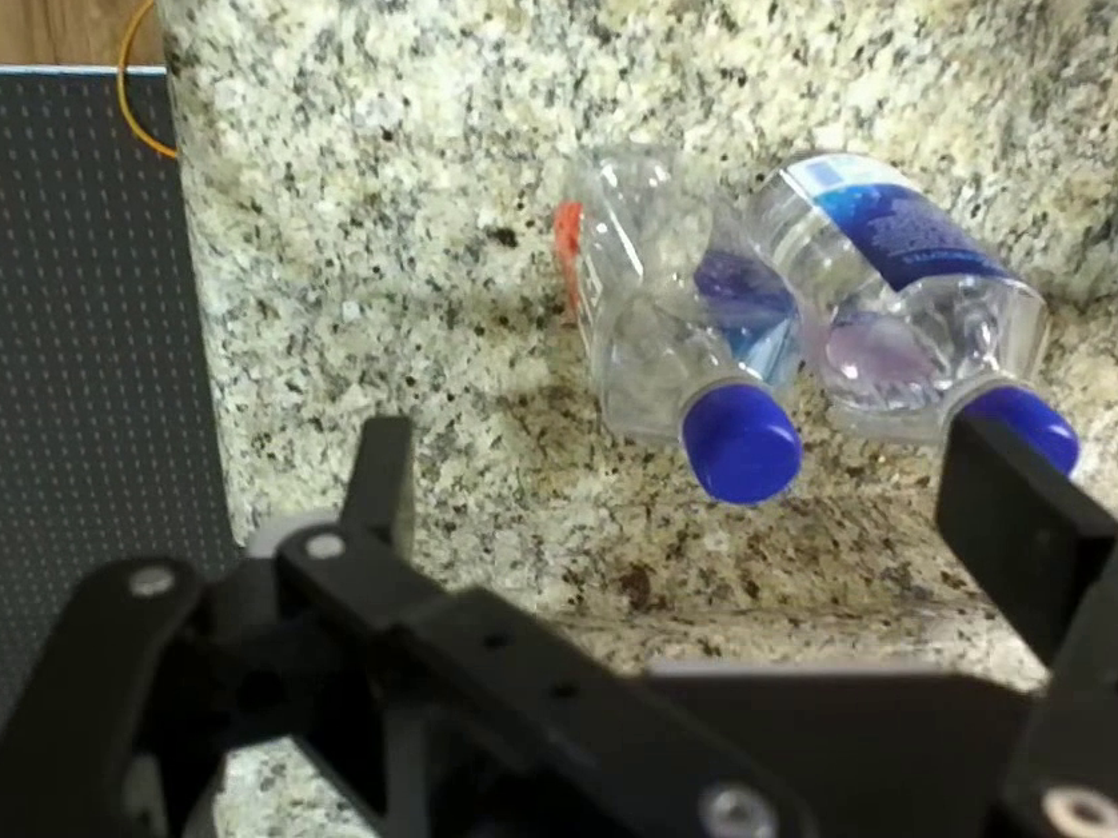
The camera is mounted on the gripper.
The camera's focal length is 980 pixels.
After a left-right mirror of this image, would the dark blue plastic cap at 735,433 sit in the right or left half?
Left.
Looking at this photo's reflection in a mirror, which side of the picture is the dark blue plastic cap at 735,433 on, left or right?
Left.
